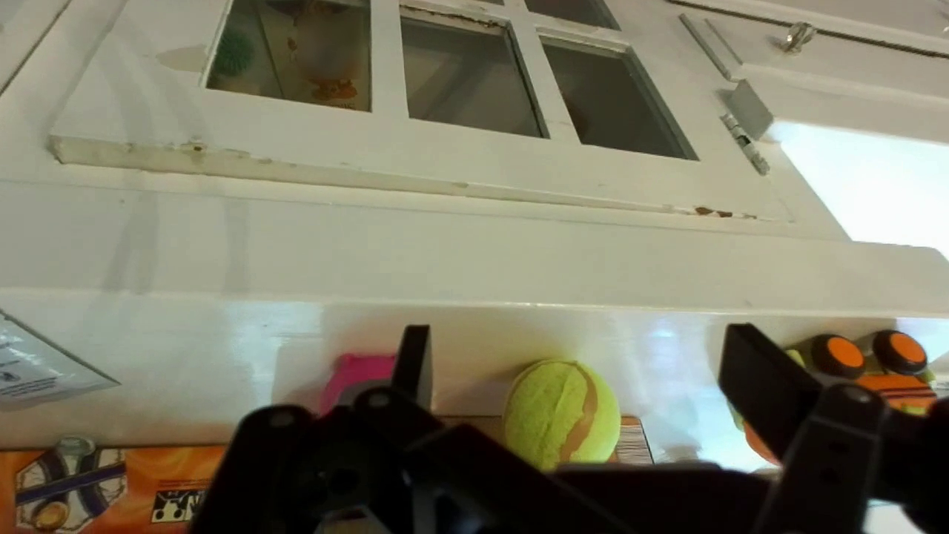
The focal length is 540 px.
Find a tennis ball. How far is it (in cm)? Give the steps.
Position in the image: (561, 410)
Opposite edges: (503, 421), (618, 404)
Span in pixels = sqrt((618 - 503)^2 + (421 - 404)^2) = 116 px
Physical span ≈ 6.1 cm
Distance from the camera = focal length * physical span / span in pixels = 540 * 6.1 / 116 = 28.4 cm
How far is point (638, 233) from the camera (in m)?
0.314
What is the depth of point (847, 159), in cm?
51.8
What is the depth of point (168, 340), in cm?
24.6
